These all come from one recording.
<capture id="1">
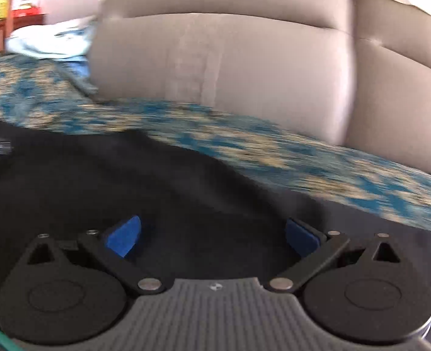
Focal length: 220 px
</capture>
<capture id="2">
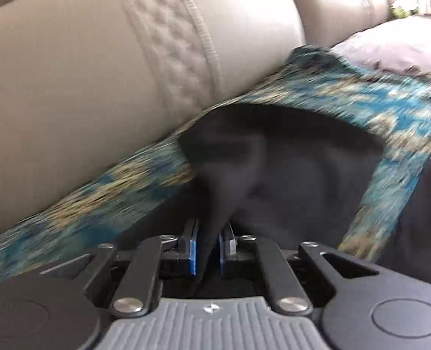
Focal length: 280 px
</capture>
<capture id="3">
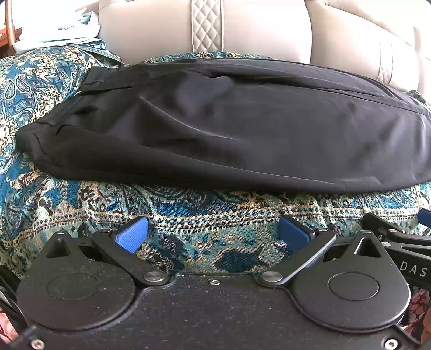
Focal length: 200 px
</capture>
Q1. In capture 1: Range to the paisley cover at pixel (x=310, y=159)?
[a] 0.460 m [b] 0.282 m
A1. [b] 0.282 m

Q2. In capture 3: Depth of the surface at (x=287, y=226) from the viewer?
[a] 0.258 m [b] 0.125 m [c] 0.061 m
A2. [b] 0.125 m

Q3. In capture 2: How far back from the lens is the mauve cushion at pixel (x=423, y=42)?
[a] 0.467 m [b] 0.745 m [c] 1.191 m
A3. [a] 0.467 m

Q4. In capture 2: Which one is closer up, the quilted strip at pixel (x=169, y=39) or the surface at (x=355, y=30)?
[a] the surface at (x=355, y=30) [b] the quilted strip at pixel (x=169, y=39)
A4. [b] the quilted strip at pixel (x=169, y=39)

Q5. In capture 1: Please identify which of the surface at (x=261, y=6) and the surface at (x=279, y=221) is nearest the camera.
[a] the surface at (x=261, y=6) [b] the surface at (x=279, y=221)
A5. [b] the surface at (x=279, y=221)

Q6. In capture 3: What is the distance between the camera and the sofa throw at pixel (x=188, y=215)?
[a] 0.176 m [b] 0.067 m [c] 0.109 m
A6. [a] 0.176 m

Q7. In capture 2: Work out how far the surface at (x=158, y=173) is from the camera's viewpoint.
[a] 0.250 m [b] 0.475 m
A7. [a] 0.250 m

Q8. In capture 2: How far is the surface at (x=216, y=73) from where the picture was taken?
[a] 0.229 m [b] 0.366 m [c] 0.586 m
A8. [b] 0.366 m

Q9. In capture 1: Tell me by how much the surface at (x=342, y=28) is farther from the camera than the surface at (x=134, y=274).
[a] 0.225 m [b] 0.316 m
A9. [b] 0.316 m

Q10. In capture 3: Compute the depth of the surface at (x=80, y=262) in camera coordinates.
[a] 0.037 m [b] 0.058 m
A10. [b] 0.058 m

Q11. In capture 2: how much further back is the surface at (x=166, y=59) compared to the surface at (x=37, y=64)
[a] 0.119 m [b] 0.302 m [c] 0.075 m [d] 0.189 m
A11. [c] 0.075 m

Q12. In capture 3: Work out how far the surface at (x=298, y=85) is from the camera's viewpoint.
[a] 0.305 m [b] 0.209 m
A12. [a] 0.305 m

